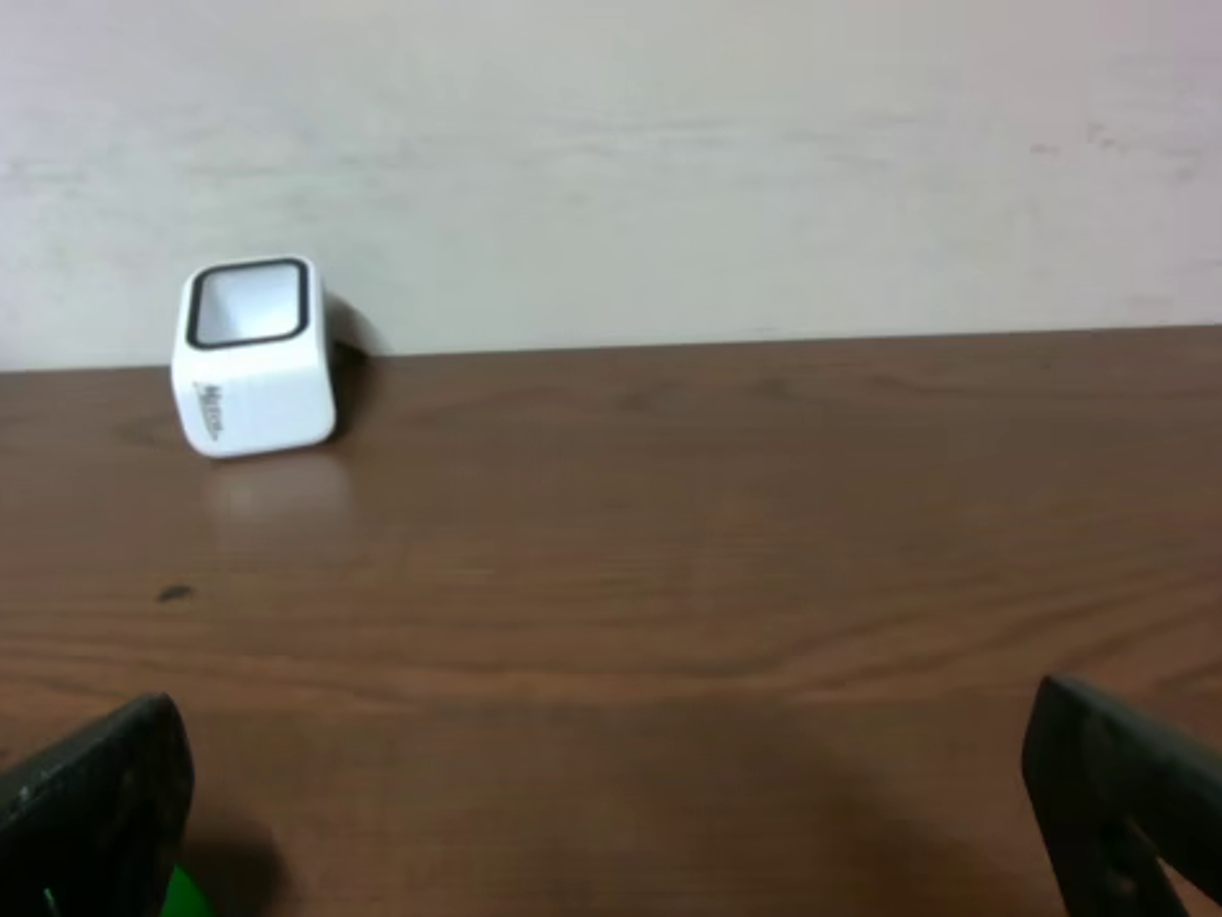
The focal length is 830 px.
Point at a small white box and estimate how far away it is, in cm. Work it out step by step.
Pixel: (249, 354)
Edge pixels: (173, 367), (328, 347)
Size in pixels = sqrt((328 - 173)^2 + (367 - 347)^2) = 156 px
True size: about 8.6 cm
Depth = focal length * true size / size in pixels = 830 * 8.6 / 156 = 45.8 cm
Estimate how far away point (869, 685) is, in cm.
31.8
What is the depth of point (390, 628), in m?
0.361
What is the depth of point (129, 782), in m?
0.083
